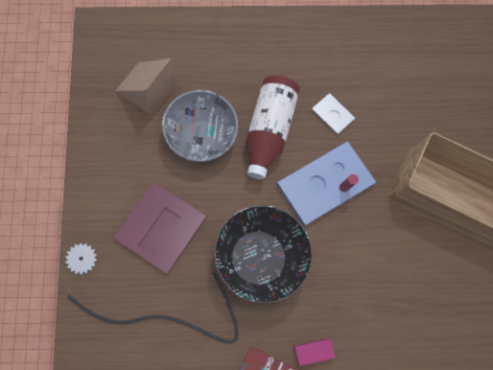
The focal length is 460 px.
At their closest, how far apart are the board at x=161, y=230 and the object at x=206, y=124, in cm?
About 6.1 centimetres.
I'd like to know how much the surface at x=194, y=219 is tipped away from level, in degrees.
About 0 degrees.
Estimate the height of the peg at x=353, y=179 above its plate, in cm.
About 5.1 centimetres.
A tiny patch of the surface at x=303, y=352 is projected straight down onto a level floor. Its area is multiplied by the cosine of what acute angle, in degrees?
About 0 degrees.
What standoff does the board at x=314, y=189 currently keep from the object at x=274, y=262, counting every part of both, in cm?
About 3.4 centimetres.
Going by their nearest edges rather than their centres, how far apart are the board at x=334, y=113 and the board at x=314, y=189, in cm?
About 2.1 centimetres.
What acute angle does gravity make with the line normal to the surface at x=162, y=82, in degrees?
About 90 degrees.
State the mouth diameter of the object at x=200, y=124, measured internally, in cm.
About 11.8 centimetres.
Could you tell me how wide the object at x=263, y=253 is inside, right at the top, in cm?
About 14.4 centimetres.
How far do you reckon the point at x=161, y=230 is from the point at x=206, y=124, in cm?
About 20.3 centimetres.
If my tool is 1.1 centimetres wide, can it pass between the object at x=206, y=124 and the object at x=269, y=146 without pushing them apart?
Yep.
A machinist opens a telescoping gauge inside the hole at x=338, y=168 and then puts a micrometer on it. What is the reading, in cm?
About 2.0 centimetres.
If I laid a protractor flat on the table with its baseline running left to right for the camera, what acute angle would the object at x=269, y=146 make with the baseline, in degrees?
About 75 degrees.
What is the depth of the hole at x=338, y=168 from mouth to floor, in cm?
About 0.5 centimetres.
